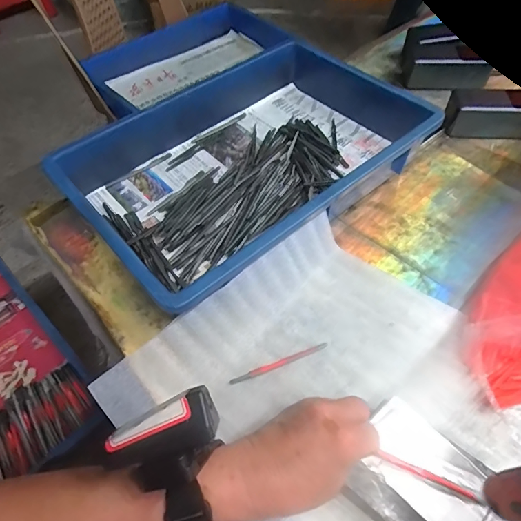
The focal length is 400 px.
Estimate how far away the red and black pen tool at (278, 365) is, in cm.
40.7
